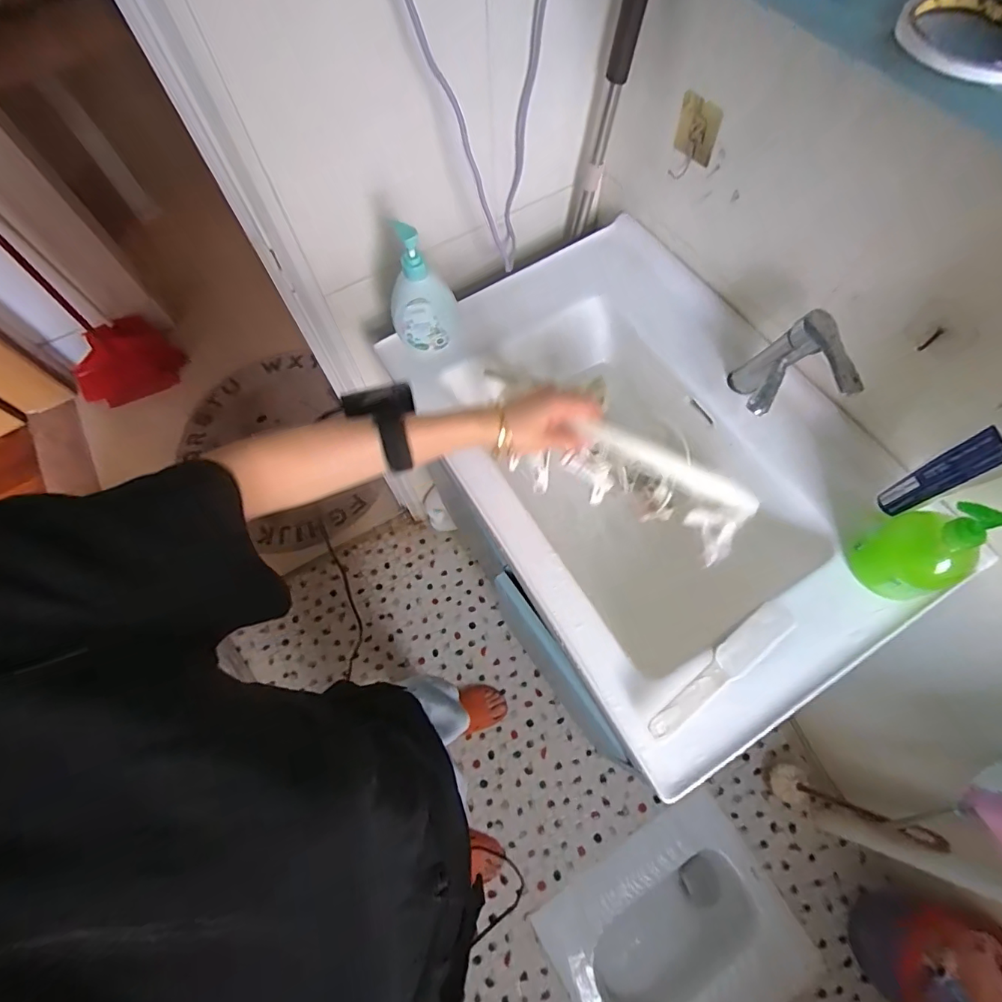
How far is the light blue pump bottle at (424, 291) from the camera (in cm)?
66.0
